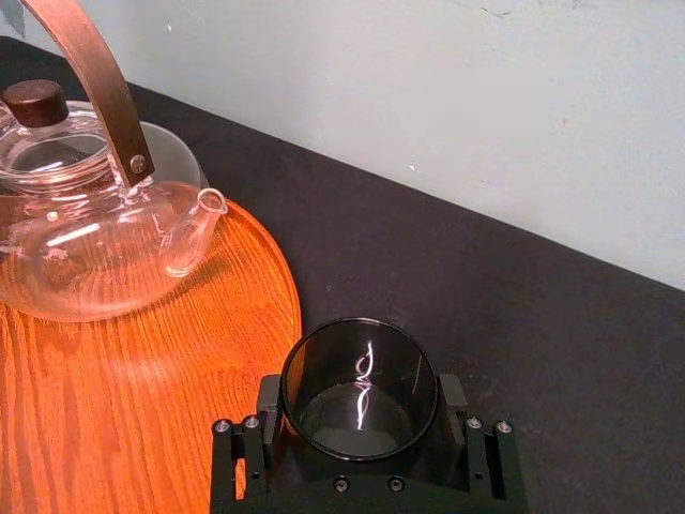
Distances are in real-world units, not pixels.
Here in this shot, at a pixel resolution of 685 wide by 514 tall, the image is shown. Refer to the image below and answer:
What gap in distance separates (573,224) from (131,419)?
320mm

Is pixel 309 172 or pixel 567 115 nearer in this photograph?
pixel 567 115

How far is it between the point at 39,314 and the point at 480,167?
31.6 cm

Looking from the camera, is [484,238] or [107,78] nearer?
[107,78]

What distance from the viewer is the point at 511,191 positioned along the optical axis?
0.328 metres

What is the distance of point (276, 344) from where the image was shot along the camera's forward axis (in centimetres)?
25.2

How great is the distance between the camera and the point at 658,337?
26.3 centimetres

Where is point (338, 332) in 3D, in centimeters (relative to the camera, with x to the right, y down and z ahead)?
(-0.3, 3.3, 20.0)

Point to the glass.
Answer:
[359, 391]

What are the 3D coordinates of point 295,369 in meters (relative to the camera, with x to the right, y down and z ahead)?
(-0.022, 0.047, 0.186)

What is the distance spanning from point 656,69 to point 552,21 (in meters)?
0.063

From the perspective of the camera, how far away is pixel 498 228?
1.104 ft

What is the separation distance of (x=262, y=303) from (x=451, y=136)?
0.193m

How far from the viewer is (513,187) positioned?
0.325 meters

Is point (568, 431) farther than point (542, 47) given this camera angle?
No

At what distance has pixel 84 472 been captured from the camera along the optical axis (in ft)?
0.654

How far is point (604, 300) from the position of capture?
285 millimetres

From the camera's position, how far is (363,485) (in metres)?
0.121
